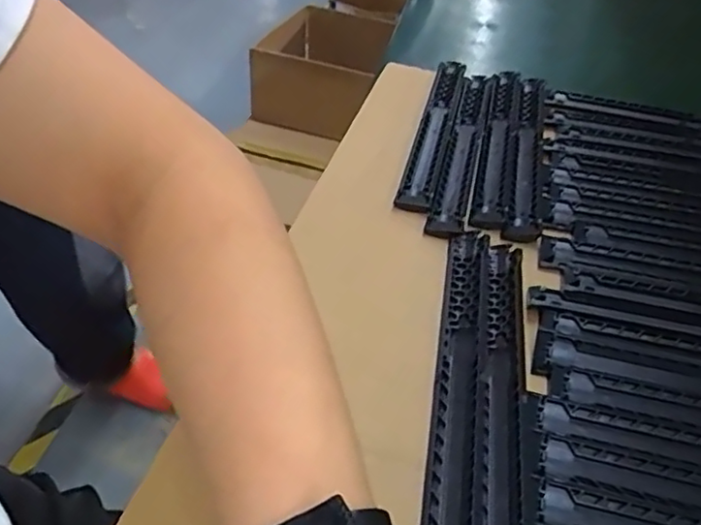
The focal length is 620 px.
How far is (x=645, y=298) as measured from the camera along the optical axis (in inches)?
14.34

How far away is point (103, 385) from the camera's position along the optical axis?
3.667 ft

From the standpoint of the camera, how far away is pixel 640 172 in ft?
1.516

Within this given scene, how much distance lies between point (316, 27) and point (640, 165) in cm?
110.0

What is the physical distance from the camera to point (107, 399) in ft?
3.723

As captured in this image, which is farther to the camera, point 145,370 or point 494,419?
point 145,370

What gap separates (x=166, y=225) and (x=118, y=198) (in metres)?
0.022

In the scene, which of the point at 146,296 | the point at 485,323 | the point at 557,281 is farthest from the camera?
the point at 557,281

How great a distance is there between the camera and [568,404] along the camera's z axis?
304mm

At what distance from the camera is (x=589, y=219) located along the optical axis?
41.9 centimetres

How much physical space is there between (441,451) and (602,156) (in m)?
0.300

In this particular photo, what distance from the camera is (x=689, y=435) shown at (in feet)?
0.967

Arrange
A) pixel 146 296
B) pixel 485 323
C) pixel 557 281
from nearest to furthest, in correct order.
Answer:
pixel 146 296
pixel 485 323
pixel 557 281

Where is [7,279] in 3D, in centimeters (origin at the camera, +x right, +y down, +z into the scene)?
(-46.8, 2.3, 85.4)

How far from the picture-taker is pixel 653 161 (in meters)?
0.475

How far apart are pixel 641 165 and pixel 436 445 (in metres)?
0.304

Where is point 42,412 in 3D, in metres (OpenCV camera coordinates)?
(-0.535, 0.260, 1.085)

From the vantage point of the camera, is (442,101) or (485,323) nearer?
(485,323)

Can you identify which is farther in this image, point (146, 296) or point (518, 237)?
point (518, 237)

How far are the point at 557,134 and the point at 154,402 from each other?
88.1cm

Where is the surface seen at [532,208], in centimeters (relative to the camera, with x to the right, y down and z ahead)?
(12.5, -3.7, 42.4)

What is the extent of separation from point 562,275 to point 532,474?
0.479 ft

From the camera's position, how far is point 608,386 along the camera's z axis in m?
0.313
